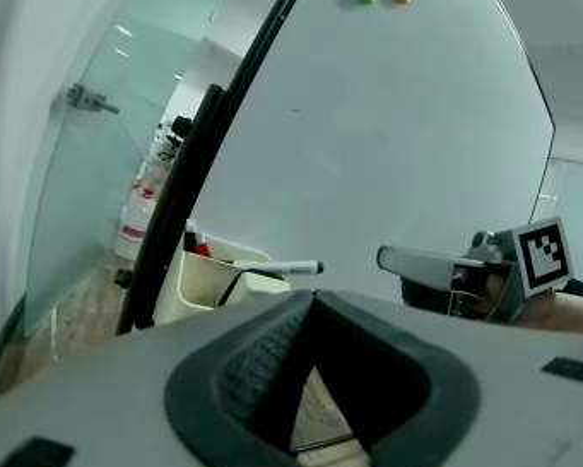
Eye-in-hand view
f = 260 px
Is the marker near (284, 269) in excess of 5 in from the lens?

yep

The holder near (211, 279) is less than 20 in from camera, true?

yep

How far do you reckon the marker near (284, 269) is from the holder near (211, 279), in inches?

Straight line: 3.3 in.

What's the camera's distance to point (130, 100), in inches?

It's 37.2 in away.

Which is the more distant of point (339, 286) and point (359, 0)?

Point (339, 286), it's more distant.

